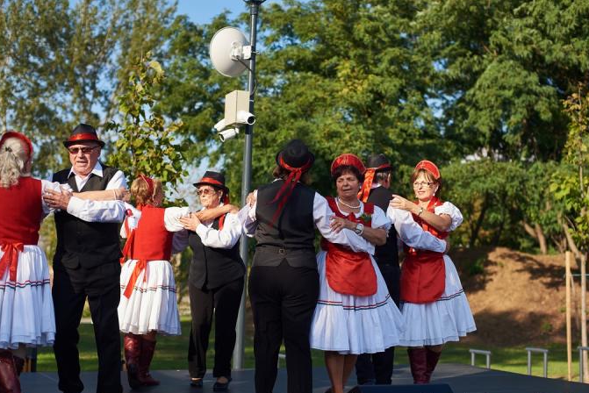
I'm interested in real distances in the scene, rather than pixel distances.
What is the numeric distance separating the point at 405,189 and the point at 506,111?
9.55 feet

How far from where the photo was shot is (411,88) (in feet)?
69.2

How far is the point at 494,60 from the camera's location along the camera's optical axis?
19458 mm

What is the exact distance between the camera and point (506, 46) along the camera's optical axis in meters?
19.5

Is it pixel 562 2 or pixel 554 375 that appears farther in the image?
pixel 562 2

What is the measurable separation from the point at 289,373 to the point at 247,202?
1.16 meters

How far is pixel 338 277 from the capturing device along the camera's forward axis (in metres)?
5.44

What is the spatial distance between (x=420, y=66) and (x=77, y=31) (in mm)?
16050

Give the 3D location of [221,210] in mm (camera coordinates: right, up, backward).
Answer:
(-544, -108, -6343)

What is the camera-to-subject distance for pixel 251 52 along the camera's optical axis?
28.7ft

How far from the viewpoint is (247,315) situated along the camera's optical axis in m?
24.0

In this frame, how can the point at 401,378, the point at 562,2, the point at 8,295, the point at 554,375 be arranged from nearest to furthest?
1. the point at 8,295
2. the point at 401,378
3. the point at 554,375
4. the point at 562,2

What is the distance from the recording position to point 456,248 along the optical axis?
2446cm

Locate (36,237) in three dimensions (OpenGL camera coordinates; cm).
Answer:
(-157, -25, -518)

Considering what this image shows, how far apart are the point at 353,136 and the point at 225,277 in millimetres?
12074

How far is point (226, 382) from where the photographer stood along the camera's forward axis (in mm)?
6715

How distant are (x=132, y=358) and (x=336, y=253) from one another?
2.20 m

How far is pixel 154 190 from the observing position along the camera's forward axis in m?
6.83

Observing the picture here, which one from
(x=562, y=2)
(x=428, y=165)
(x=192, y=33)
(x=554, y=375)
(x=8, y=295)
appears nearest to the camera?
(x=8, y=295)

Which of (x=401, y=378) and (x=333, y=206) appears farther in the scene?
(x=401, y=378)

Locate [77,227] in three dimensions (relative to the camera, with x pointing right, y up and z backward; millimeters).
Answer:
(-1327, -191, -5216)

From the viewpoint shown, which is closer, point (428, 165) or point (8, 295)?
point (8, 295)

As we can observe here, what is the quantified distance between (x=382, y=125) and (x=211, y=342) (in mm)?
6578
